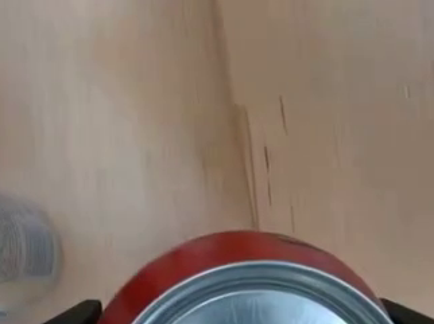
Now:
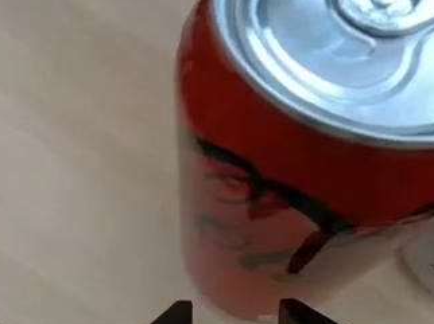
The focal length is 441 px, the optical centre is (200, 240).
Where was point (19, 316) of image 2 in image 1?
out of view
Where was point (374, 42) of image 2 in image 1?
out of view
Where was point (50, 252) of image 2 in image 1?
out of view
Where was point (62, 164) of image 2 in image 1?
out of view
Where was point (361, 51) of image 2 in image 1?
out of view
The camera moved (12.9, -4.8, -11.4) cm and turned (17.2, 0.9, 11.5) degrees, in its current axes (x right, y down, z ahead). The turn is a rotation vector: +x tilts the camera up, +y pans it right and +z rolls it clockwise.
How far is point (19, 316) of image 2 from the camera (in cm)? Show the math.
Match in image 1: out of view, so can't triangulate
Estimated depth ≈ 17.5 cm
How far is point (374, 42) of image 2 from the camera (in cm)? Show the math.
Match in image 1: out of view, so can't triangulate
Estimated depth ≈ 7.1 cm
